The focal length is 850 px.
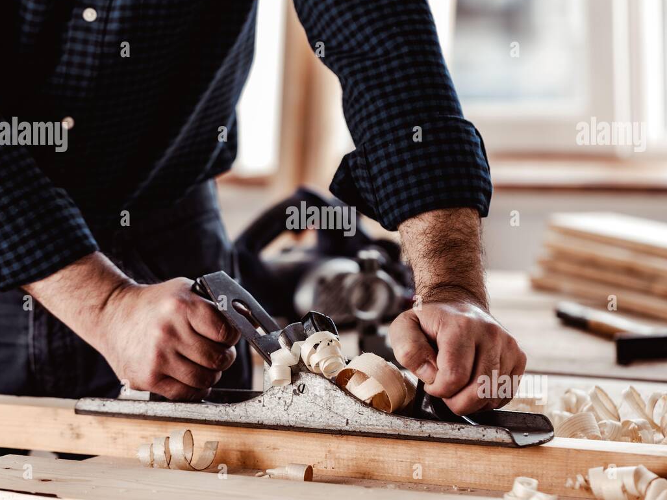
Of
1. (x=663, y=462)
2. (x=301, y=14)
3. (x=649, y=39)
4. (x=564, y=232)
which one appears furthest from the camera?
(x=649, y=39)

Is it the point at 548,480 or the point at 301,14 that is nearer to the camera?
the point at 548,480

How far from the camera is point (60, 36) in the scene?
103 centimetres

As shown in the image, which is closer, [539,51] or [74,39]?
[74,39]

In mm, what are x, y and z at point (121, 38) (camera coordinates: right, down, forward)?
(-257, -256, 1023)

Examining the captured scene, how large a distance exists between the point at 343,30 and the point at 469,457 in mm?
489

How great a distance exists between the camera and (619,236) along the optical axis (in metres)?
1.75

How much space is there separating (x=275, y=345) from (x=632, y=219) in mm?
1918

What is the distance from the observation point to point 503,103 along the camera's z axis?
9.83 ft

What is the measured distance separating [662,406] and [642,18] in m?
2.11

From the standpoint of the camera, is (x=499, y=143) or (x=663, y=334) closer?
(x=663, y=334)

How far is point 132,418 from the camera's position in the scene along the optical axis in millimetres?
822

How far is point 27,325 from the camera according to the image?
105 cm

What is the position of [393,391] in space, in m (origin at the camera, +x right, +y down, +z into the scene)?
(0.05, 0.13, 0.75)

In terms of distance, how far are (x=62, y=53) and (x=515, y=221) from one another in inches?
74.1

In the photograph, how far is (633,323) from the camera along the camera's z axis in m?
1.50

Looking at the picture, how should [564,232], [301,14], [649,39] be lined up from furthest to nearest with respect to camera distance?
[649,39]
[564,232]
[301,14]

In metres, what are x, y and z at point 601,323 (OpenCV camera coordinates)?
(0.45, 0.12, 1.43)

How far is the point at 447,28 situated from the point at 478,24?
33 cm

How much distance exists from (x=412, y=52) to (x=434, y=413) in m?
0.39

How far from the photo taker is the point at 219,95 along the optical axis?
1170mm

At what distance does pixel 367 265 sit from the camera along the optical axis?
4.76ft

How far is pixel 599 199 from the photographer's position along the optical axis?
2.61 m
